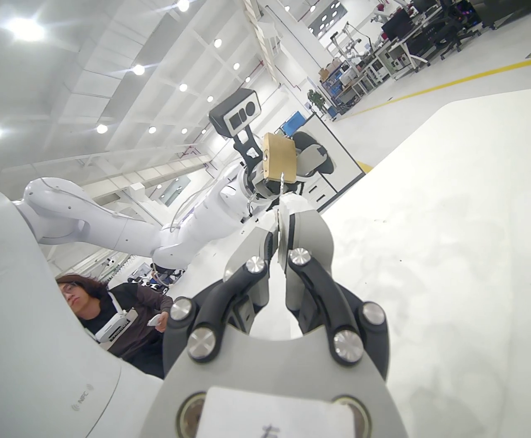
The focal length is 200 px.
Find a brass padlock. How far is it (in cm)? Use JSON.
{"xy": [283, 155], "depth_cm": 25.4}
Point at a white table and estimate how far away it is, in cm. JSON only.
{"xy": [436, 208], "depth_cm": 29.5}
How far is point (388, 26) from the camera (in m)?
3.828
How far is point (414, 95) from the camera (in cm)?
305.7
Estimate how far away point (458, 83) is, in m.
2.208
